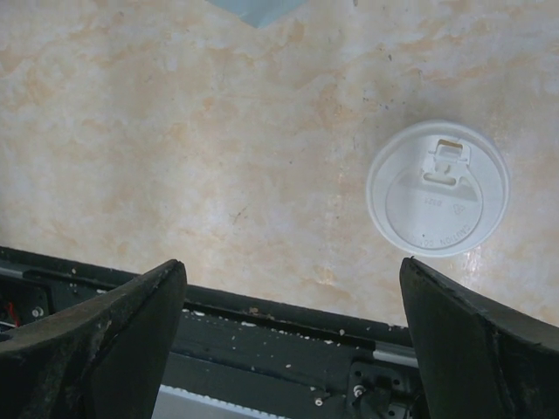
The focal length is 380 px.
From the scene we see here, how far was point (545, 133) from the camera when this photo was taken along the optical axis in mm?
301

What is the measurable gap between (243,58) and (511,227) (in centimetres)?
29.6

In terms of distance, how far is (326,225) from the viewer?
0.383m

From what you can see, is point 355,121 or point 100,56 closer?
point 355,121

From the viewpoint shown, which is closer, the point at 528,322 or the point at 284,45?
the point at 528,322

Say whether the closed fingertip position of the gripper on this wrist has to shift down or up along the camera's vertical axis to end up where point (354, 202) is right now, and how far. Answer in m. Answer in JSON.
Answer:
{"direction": "up", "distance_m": 0.029}

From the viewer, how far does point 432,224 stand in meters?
0.237

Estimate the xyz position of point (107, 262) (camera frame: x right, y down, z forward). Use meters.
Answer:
(-0.215, 0.067, 0.487)

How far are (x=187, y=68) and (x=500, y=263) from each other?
0.360 m

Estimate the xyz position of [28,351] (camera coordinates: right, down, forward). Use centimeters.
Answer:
(-4.2, 2.4, 6.5)

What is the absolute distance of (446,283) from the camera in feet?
0.357

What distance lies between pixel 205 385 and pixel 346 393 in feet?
0.585

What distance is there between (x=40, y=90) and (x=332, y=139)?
350mm

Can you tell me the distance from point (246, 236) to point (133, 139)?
0.168m

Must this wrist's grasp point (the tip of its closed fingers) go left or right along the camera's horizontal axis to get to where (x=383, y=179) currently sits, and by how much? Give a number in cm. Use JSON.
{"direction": "right", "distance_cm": 6.1}

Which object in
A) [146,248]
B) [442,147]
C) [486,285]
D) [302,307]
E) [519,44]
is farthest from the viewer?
[146,248]

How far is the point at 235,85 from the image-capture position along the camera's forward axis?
37.8 cm

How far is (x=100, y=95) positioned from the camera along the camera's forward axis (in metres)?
0.431

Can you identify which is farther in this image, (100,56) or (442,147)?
(100,56)

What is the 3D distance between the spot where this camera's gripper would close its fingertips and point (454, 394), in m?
0.073

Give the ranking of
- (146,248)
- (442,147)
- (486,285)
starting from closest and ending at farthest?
(442,147) → (486,285) → (146,248)

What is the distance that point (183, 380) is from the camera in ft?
1.595

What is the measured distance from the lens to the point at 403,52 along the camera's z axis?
32.2 centimetres

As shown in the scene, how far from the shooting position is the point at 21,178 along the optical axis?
0.498 m

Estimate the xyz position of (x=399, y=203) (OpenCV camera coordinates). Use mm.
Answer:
(78, -4, 240)

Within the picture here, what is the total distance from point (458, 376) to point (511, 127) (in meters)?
0.287

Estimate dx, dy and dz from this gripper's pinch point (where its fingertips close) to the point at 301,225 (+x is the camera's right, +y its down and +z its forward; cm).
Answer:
(1.8, -0.5, 24.2)
